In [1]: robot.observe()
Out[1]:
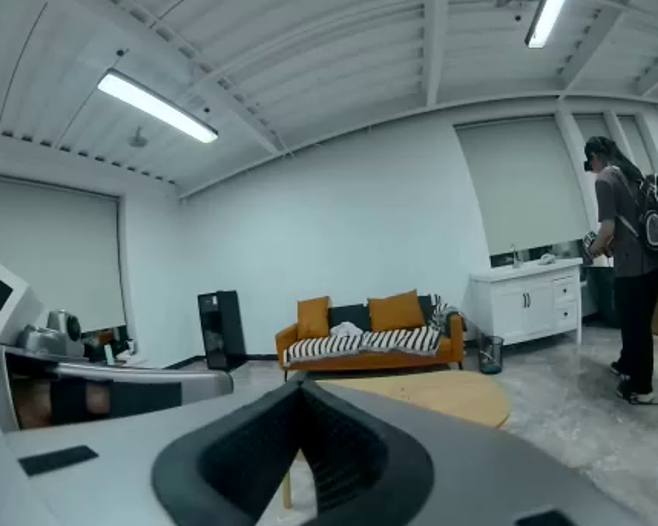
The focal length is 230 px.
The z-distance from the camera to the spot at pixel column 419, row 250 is 2.47 m.
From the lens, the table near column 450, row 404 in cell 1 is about 0.78 m away.
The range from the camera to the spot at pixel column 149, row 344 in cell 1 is 2.40 m.
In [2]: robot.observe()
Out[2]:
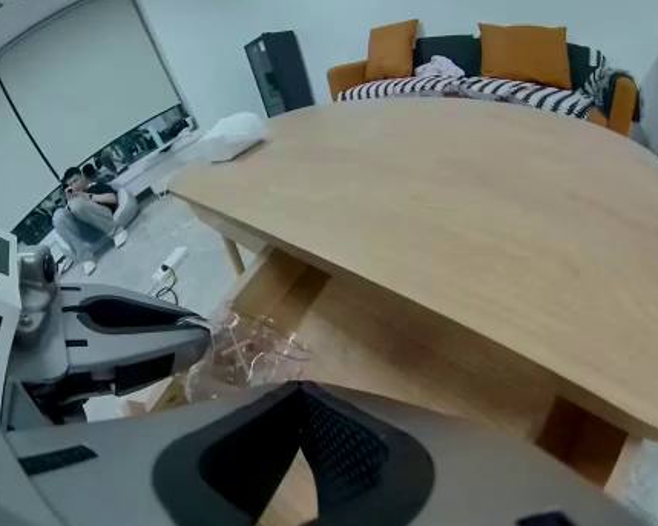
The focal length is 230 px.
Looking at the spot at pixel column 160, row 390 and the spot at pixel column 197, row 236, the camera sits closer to the spot at pixel column 160, row 390.
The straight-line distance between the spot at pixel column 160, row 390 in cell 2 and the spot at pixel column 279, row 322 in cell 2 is 0.16 m.
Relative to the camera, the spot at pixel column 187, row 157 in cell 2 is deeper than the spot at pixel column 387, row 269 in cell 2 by 2.18 m.
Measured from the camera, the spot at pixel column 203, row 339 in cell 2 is 0.14 m away.
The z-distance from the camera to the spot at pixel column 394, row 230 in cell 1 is 2.54 m.
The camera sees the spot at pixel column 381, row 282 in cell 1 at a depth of 2.56 m.
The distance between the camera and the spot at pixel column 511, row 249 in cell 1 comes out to 2.33 m.
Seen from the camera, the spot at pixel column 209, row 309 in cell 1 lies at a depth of 2.66 m.
